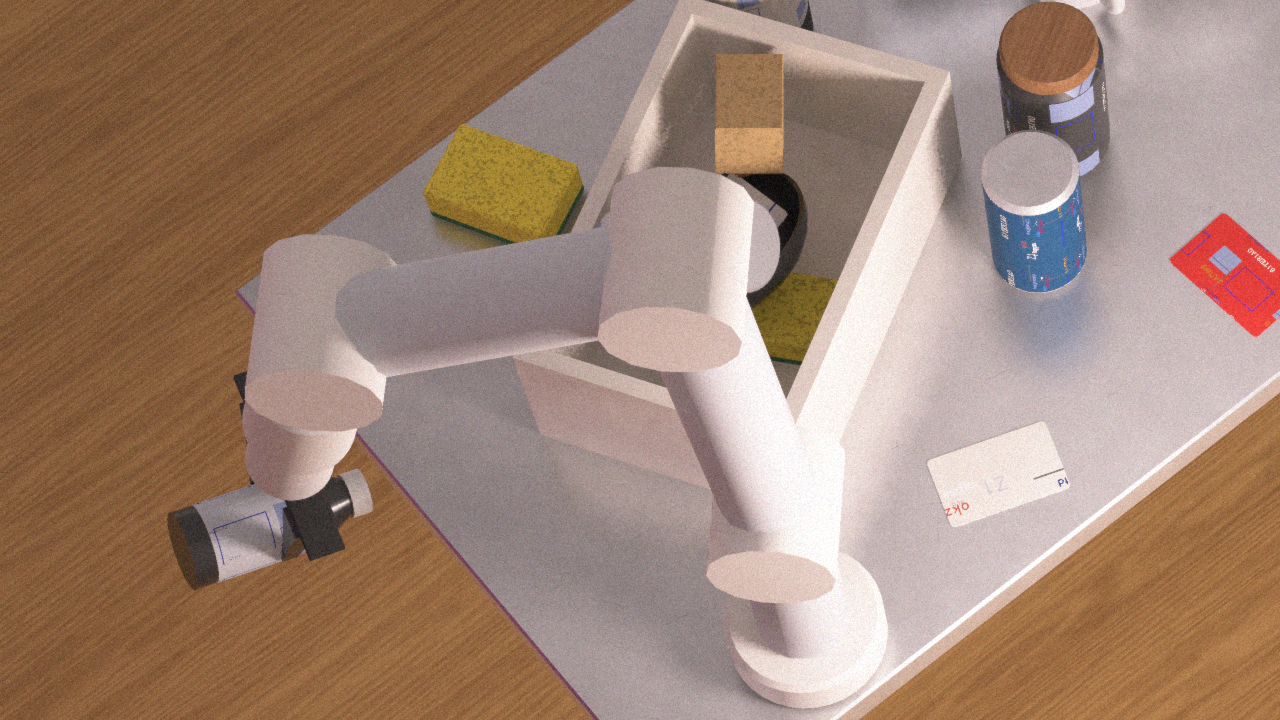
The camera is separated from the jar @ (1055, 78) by 2.94 m.
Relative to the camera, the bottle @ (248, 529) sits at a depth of 2.80 m.
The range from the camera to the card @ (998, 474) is 2.96 m.
